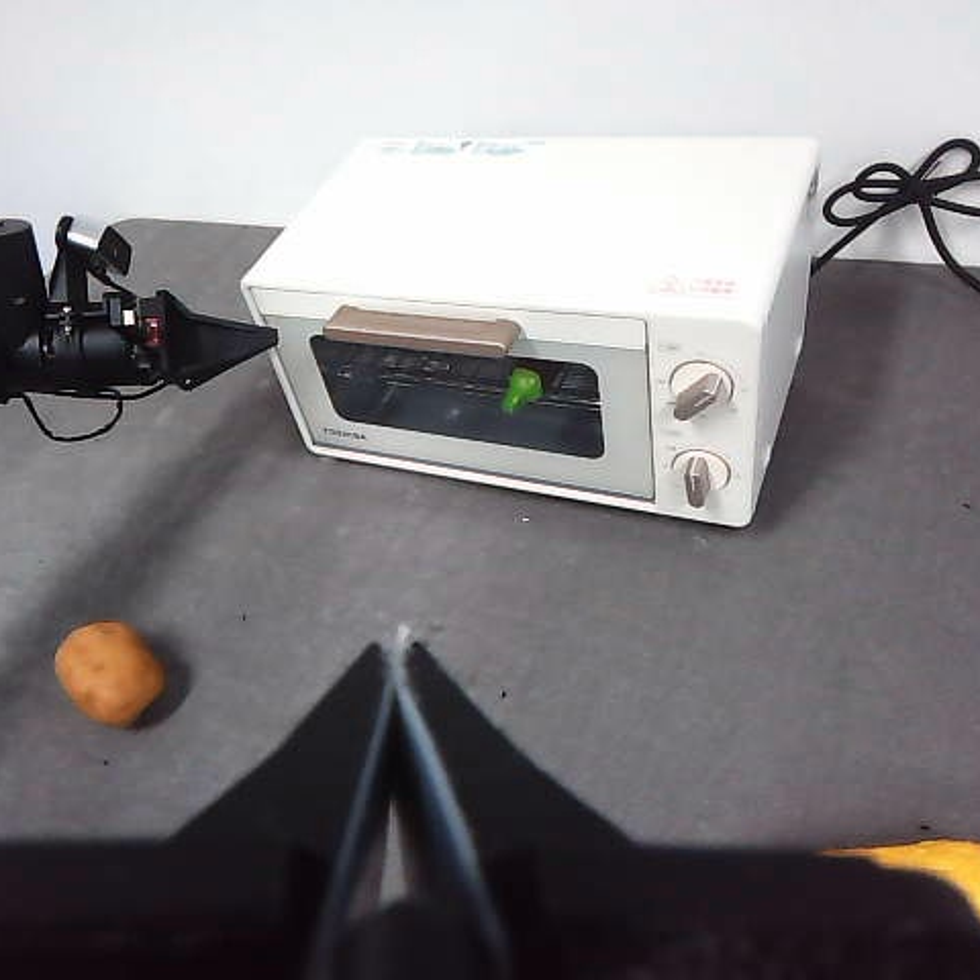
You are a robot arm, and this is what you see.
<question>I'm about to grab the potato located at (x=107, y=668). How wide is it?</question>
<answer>I'd estimate 7.7 cm.</answer>
